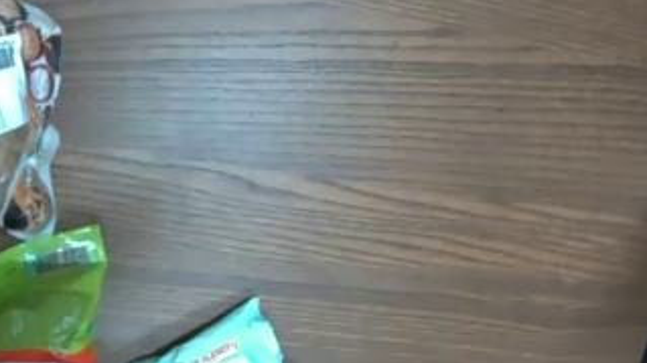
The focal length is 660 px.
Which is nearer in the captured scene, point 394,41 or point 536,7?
point 394,41

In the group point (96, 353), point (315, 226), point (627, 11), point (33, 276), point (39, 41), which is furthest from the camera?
point (627, 11)

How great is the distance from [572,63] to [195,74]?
0.293m

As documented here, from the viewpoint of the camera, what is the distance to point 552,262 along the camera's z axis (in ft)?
1.704

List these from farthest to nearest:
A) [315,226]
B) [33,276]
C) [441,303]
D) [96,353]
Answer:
[441,303] → [315,226] → [96,353] → [33,276]

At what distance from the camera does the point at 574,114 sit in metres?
0.520

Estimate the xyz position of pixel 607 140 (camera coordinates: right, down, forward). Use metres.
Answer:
(0.222, -0.033, 0.531)

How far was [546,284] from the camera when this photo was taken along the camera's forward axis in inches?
20.43

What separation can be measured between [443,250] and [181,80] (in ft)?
0.731

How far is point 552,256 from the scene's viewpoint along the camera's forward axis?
519mm

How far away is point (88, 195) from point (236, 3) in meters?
0.158

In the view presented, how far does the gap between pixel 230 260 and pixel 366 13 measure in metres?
0.195

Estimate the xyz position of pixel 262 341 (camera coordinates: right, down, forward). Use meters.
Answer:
(-0.040, 0.103, 0.432)

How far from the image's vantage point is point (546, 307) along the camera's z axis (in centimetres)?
52.0

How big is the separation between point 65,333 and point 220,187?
0.424 ft

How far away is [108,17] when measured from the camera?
0.405 m

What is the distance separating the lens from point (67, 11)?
0.397 meters

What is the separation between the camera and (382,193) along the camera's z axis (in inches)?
18.57

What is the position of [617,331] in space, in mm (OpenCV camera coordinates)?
(230, 117, 542)

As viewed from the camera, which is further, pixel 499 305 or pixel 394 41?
pixel 499 305

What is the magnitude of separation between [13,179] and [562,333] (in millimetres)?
410

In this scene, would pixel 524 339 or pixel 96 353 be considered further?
pixel 524 339

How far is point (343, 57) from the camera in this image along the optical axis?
457mm
